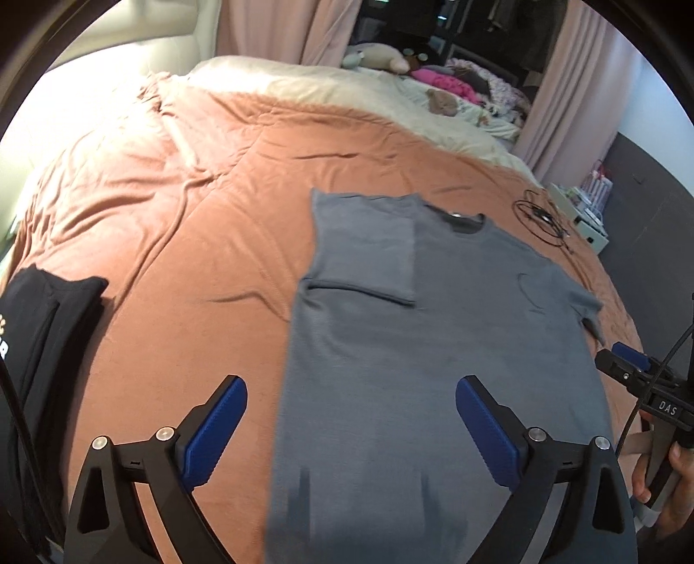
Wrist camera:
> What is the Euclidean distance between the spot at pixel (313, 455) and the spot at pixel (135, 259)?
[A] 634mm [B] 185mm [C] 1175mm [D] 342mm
D
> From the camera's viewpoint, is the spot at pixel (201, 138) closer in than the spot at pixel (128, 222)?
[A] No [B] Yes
A
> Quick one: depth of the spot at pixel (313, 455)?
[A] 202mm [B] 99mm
A
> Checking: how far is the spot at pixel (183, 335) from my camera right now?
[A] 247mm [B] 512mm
A
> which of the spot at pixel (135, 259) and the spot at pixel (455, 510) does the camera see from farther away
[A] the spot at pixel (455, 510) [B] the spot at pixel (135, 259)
B
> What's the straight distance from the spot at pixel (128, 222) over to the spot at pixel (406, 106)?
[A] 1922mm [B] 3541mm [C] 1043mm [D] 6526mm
C
